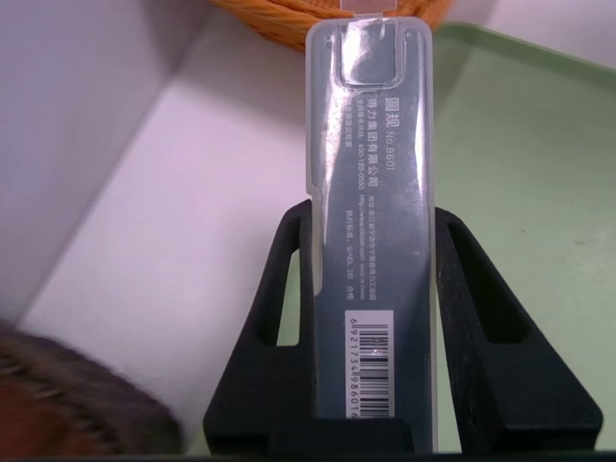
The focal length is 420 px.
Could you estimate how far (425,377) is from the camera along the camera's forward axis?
0.145m

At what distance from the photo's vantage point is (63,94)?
281 mm

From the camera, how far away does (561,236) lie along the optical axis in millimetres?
238

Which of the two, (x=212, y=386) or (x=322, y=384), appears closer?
(x=322, y=384)

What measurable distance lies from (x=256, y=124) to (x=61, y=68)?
0.127 m

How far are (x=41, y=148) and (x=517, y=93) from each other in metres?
0.317

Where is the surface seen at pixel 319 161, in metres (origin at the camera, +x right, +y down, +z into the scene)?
(0.004, -0.026, 0.154)

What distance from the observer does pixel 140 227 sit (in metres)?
0.324

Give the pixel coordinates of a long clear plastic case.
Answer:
(371, 192)

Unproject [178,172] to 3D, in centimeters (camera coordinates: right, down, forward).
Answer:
(-9.9, -4.5, 32.8)

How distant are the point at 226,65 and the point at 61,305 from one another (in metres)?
0.225

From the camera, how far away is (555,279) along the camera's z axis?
233 mm

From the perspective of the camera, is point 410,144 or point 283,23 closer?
point 410,144

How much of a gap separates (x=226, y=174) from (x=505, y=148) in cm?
19.7

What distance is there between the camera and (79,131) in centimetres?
30.0

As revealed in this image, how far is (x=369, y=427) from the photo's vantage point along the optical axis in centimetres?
8.1

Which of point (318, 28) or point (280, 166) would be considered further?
point (280, 166)

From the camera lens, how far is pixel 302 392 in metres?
0.094
